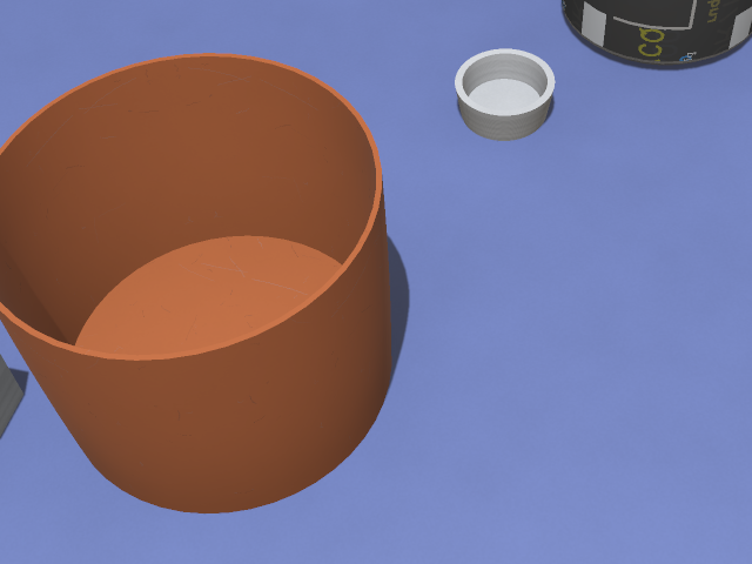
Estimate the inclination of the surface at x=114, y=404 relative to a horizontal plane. Roughly 89°
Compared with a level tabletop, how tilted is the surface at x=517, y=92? Roughly 0°
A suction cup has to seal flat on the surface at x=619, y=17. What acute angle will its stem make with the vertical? Roughly 90°
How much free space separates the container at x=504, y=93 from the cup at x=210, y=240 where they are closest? Roughly 6 cm
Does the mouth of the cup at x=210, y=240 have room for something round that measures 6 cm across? Yep
